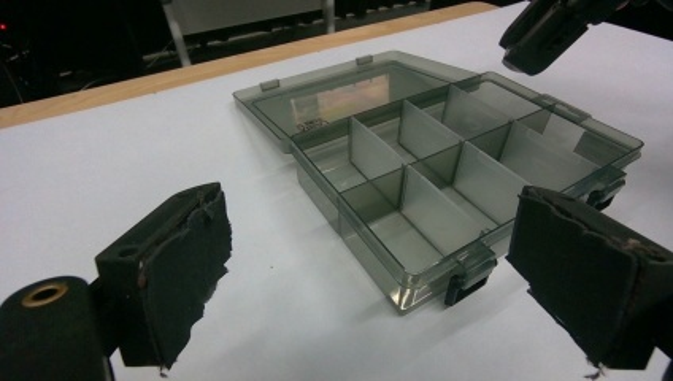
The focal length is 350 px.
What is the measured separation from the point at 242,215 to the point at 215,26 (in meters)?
1.702

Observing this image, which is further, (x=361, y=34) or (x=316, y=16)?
(x=316, y=16)

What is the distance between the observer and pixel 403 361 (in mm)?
169

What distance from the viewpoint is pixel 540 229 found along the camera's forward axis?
8.4 centimetres

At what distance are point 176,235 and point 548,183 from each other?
242 mm

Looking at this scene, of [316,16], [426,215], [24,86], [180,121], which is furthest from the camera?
[316,16]

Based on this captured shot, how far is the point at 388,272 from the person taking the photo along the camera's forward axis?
181 millimetres

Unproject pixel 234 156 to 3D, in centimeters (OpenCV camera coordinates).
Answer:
(-8.5, -2.9, 28.7)

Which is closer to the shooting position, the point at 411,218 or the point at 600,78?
the point at 411,218

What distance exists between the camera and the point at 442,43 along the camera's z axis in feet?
1.482

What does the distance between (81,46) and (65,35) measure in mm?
78

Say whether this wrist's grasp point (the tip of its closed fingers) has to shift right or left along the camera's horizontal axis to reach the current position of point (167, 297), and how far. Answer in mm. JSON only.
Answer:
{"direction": "left", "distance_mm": 42}

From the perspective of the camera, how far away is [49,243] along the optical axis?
0.224 meters

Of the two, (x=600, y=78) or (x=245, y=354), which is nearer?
(x=245, y=354)

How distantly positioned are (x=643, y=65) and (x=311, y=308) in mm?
473

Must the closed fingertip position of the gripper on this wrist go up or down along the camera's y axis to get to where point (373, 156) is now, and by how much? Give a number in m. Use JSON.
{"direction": "up", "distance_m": 0.032}

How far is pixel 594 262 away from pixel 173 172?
276 millimetres

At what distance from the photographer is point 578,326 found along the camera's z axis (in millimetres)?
72

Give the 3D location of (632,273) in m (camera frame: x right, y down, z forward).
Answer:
(0.052, 0.015, 0.060)

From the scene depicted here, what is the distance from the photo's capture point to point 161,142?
304mm

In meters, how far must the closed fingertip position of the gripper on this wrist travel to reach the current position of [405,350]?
0.097

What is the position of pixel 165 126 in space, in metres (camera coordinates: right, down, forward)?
(-0.160, -0.061, 0.322)

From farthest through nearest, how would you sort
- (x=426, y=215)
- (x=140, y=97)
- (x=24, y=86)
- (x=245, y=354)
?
(x=24, y=86) → (x=140, y=97) → (x=426, y=215) → (x=245, y=354)

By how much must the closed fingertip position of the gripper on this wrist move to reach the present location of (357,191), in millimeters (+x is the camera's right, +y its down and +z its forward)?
(3, -7, 90)

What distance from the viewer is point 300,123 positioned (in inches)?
12.45

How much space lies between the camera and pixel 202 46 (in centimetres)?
201.3

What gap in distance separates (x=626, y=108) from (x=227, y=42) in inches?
83.73
